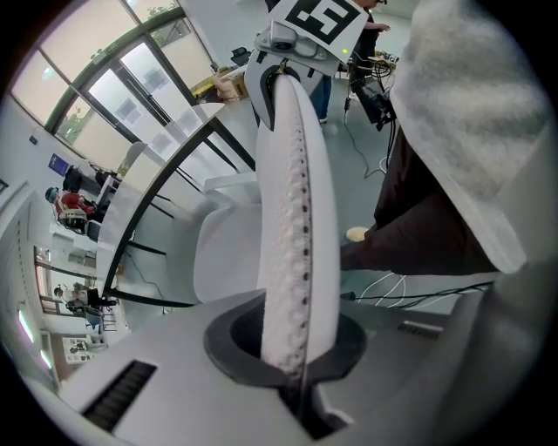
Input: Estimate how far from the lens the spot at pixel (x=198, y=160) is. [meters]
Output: 1.589 m
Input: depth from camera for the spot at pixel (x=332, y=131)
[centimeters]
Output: 119.0 cm
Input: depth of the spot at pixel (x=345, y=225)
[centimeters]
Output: 86.9 cm
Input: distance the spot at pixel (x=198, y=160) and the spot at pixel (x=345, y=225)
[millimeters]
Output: 1974 mm
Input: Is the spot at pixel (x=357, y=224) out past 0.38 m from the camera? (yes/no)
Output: yes
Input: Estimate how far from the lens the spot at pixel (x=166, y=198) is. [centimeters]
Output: 143.9 cm
